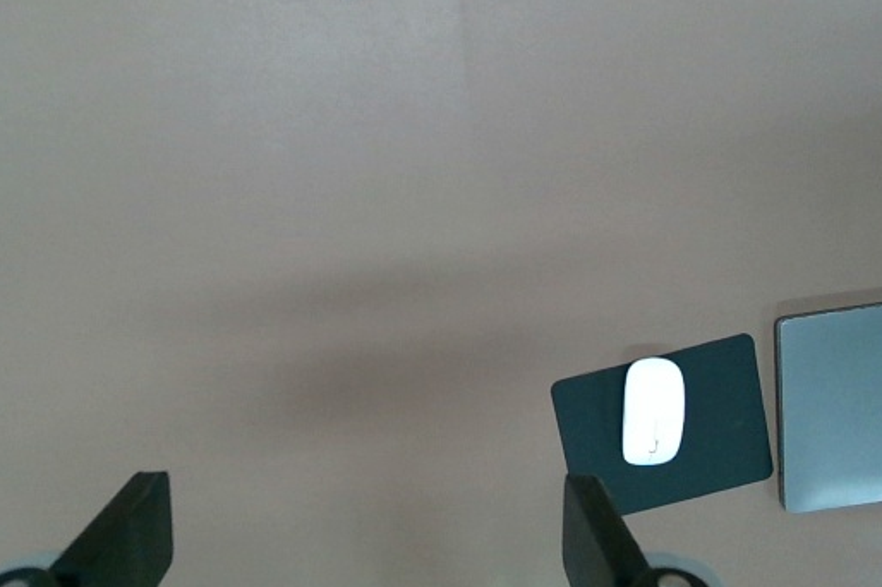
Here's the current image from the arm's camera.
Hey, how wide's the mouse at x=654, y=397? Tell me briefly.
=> Side to side, the width of the mouse at x=654, y=397 is about 6.0 cm.
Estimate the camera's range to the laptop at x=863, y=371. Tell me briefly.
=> The camera sees the laptop at x=863, y=371 at a depth of 65.8 cm.
